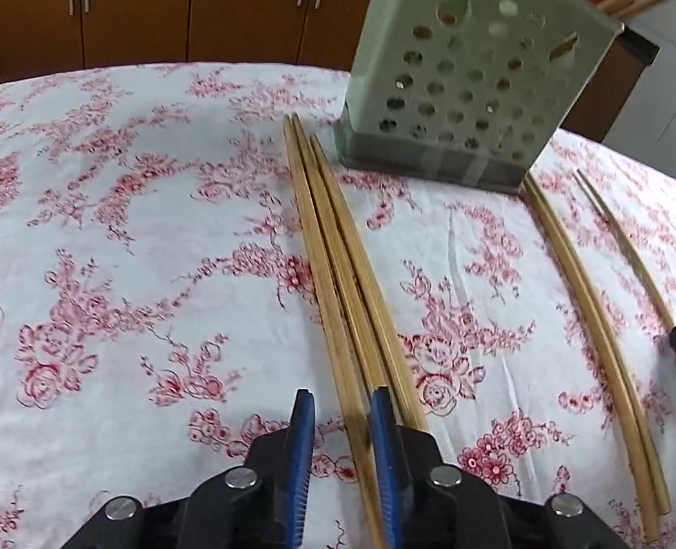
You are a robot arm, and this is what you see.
- more distant of point 474,424 / point 148,82: Point 148,82
- closest to lens, point 598,217 or point 344,56: Point 598,217
- point 384,404 or point 398,257 in front: Point 384,404
- point 398,257 ↔ point 474,424 distance: 8.3 centimetres
- d(point 598,217, point 384,404): 27.2 centimetres
- camera range to point 108,508: 6.0 centimetres
